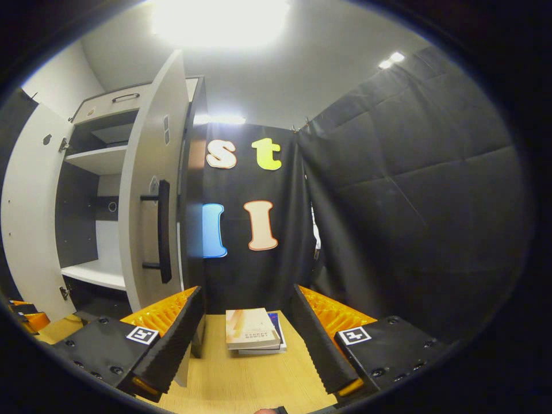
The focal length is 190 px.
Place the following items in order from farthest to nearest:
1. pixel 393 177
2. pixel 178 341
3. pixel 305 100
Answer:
pixel 305 100 > pixel 393 177 > pixel 178 341

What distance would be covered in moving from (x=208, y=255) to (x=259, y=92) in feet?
5.646

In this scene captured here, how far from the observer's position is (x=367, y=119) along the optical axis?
2.254ft

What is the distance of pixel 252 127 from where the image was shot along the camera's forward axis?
3.816 ft

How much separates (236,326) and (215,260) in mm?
412

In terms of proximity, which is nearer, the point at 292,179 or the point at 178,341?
the point at 178,341

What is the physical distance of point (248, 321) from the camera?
0.585m

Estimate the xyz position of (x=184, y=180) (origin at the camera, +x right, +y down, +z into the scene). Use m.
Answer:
(-0.210, -0.073, 0.385)

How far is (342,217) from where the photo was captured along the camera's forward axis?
0.871 meters

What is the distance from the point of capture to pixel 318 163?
102.2 centimetres

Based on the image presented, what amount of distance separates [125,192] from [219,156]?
90.5 centimetres

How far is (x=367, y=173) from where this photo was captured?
0.712 meters

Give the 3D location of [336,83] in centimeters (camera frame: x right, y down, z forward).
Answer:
(68.4, -141.0, 137.8)

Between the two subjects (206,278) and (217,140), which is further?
(217,140)

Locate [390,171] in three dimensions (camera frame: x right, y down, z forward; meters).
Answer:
(0.456, -0.156, 0.609)

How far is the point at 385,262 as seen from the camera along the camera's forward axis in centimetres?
61.3

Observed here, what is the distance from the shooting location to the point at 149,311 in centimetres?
7.9

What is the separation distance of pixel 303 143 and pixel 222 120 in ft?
1.932

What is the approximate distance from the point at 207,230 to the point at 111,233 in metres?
0.463

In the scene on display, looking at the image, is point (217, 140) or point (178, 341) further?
point (217, 140)

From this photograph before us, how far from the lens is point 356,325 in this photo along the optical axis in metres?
0.081

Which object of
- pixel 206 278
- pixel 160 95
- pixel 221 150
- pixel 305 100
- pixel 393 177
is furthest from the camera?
pixel 305 100

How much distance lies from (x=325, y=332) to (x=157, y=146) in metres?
0.337
